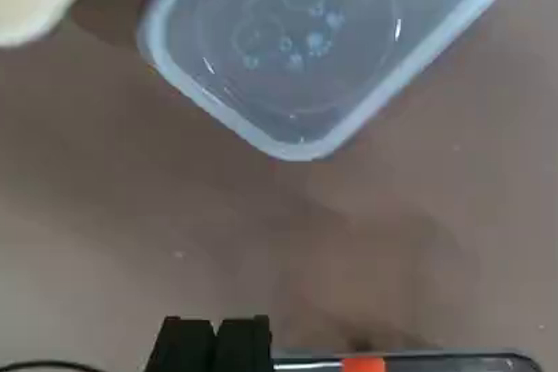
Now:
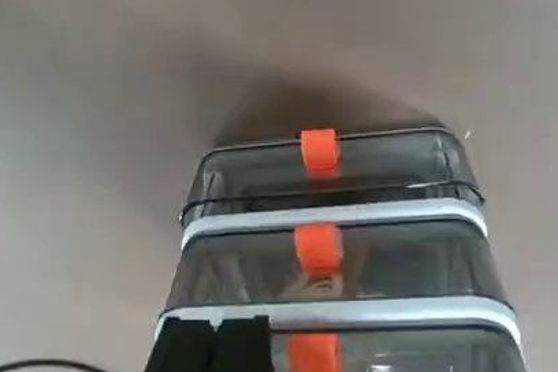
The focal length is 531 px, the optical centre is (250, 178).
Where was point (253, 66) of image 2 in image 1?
[319, 312]
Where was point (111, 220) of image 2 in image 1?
out of view
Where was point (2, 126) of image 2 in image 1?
[122, 331]
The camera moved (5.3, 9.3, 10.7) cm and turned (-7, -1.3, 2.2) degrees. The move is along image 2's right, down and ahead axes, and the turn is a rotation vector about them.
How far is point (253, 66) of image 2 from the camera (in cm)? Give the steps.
Match in image 1: (319, 312)
Lens distortion: small
Without the rotation = (319, 312) rotated by (7, 1.3, -2.2) degrees = (333, 242)
Disparity in y = 242 - 66 = 176 px
Pixels from centre = 242 - 178 = 64 px
Depth = (focal length * move down - pixels from centre * move ahead) / disparity = (531 * 9.3 - 64 * 10.7) / 176 = (4938.3 - 684.8) / 176 = 4253.5 / 176 = 24.2 cm
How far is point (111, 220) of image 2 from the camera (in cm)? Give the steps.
Match in image 1: out of view, so can't triangulate
Depth: about 31.5 cm
